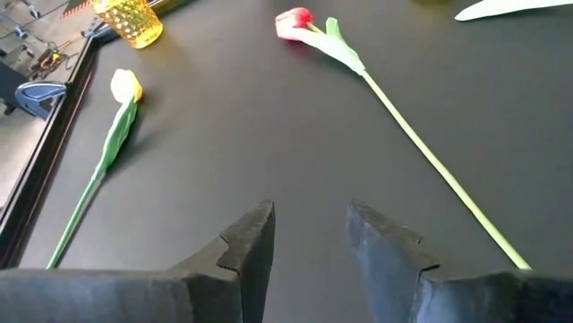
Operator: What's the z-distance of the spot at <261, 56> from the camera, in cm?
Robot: It's about 33.4 cm away.
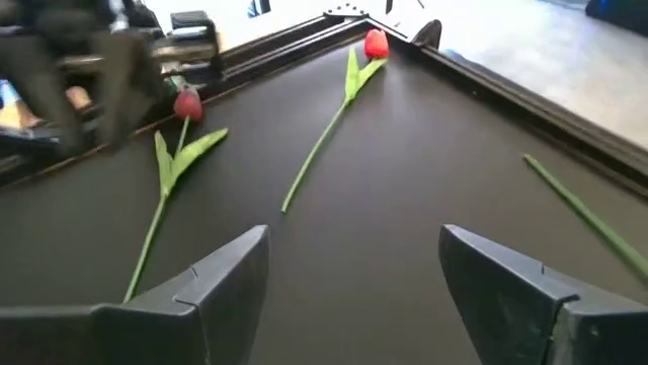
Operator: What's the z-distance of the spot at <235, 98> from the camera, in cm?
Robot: It's about 48.5 cm away.
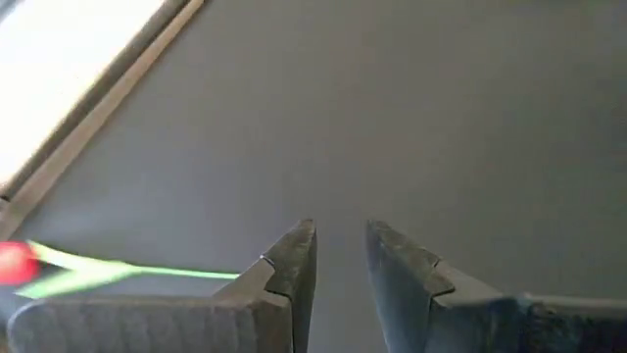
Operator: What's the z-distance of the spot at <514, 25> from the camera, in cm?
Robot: It's about 39.7 cm away.
